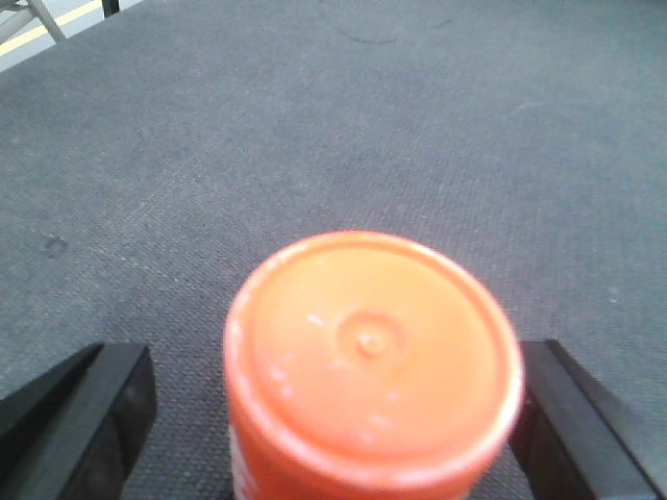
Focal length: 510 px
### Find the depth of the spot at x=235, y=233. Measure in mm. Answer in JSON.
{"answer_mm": 186}

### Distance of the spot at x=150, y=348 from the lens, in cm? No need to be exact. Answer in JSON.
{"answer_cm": 15}

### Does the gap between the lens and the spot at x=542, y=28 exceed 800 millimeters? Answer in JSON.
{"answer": false}

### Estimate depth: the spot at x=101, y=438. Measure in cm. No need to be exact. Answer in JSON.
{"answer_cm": 8}

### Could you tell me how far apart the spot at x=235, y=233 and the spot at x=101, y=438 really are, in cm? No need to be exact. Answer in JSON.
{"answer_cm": 11}

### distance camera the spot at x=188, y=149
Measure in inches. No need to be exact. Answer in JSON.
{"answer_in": 8}

